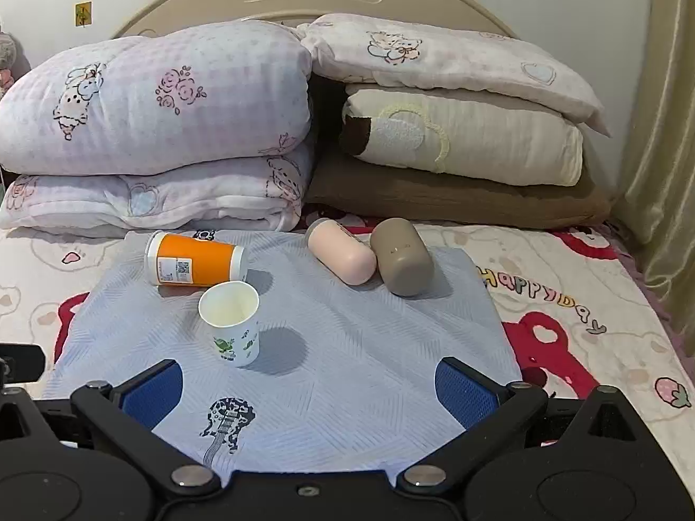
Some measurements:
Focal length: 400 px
Turning the picture a quarter turn counterclockwise, is the pink bottle located at (345, 256) then above or below the white paper cup located at (228, 306)? Format: JSON

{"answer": "above"}

If this photo were rotated a quarter turn anticlockwise, which part would the orange cup located at (175, 260) end up in, top or bottom? Format: JSON

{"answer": "bottom"}

If you traced a finger across the picture starting from its left side, would it hit the white paper cup located at (228, 306) after the pink bottle located at (345, 256)? Format: JSON

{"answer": "no"}

If the tan bottle located at (407, 267) were turned to face toward the orange cup located at (175, 260), which way would it face in the image, right or left? Format: JSON

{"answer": "left"}

